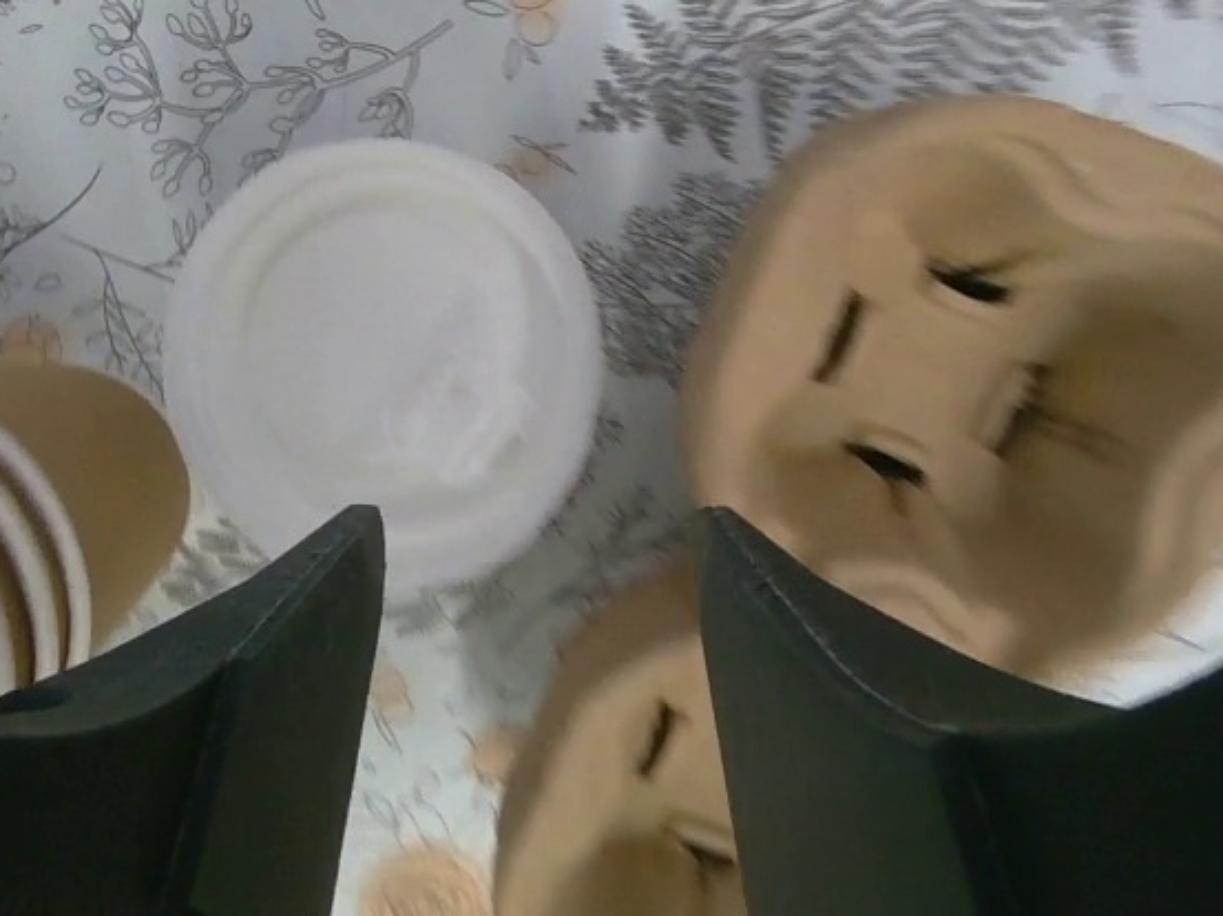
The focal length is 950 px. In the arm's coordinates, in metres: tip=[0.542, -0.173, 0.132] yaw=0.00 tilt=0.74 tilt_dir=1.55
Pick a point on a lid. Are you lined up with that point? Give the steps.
Lid: at (379, 361)
Going straight down, the gripper lands at: (543, 449)
Offset right in the image ~ -0.035 m
Offset up in the image ~ 0.019 m
Image right, in the arm's axes = (cos(yaw), sin(yaw)) = (cos(0.00), sin(0.00)) = (1.000, 0.000)
Image up, in the arm's axes = (-sin(yaw), cos(yaw)) = (0.000, 1.000)
Move = offset right * image right + offset up * image up = -0.035 * (1.000, 0.000) + 0.019 * (0.000, 1.000) = (-0.035, 0.019) m
New position = tip + move = (0.542, -0.173) + (-0.035, 0.019) = (0.507, -0.154) m
Distance to move = sqrt((-0.035)**2 + 0.019**2) = 0.040 m
Lined up (within 0.02 m)? 0.040 >= 0.02, so no
